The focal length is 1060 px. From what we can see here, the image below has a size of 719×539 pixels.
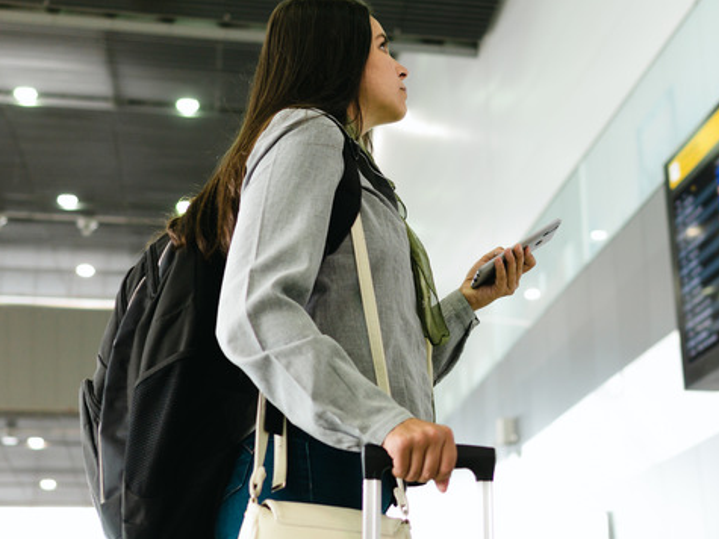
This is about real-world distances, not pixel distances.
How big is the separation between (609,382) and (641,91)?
1.63 metres

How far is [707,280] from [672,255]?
35cm

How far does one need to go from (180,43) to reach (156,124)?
203cm

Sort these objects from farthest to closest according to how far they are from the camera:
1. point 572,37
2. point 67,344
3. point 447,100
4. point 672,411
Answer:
point 67,344
point 447,100
point 572,37
point 672,411

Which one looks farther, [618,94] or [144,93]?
[144,93]

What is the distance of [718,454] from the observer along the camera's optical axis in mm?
4658

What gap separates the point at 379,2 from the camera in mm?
8768

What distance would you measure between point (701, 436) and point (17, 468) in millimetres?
19511

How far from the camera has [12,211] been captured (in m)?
14.0

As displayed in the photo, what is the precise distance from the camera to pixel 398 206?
1404 millimetres

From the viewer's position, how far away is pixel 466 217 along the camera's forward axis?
911 cm

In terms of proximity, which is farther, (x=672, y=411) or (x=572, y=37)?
(x=572, y=37)

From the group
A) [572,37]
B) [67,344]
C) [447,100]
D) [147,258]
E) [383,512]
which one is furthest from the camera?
[67,344]

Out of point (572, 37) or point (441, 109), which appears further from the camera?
point (441, 109)

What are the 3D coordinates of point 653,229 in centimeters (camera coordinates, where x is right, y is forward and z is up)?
(150, 535, 21)

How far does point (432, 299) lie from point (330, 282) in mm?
224

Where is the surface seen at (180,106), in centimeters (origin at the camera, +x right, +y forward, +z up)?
(-185, 1120, 169)

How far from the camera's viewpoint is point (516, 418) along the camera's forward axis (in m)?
7.74

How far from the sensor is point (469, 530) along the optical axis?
28.2 feet

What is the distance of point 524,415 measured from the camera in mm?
7560

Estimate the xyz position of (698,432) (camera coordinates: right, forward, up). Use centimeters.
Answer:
(160, 491, -77)

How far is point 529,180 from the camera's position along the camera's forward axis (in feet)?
24.7

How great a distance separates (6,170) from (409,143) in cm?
493
